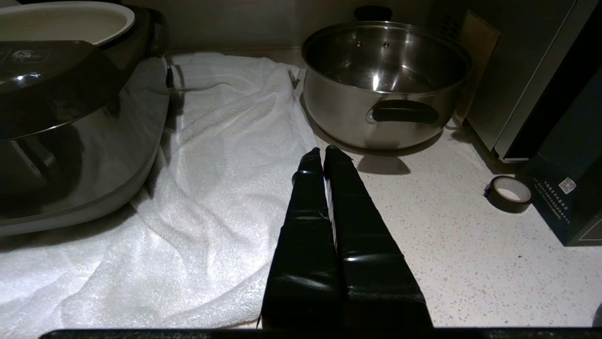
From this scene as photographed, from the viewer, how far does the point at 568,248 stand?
357 mm

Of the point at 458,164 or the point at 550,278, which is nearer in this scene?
the point at 550,278

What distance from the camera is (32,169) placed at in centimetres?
26.1

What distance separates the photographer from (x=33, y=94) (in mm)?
231

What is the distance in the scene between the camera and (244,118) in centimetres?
50.2

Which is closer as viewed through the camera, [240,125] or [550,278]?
[550,278]

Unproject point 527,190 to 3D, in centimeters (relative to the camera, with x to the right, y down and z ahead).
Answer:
(29.9, 2.4, 39.7)

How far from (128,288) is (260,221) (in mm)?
149

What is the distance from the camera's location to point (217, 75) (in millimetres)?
573

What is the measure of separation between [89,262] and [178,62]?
16.26 inches

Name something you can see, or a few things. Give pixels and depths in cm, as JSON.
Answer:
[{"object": "white towel", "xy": [225, 141], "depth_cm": 46.1}]

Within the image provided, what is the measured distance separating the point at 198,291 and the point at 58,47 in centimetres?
25.0

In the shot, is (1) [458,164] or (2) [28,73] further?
(1) [458,164]

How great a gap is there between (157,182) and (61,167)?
0.417ft

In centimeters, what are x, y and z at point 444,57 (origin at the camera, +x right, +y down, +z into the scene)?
(23.0, -18.4, 48.3)

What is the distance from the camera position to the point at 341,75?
1.771 feet

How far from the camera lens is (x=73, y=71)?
0.246 metres

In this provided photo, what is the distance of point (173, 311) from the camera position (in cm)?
29.0
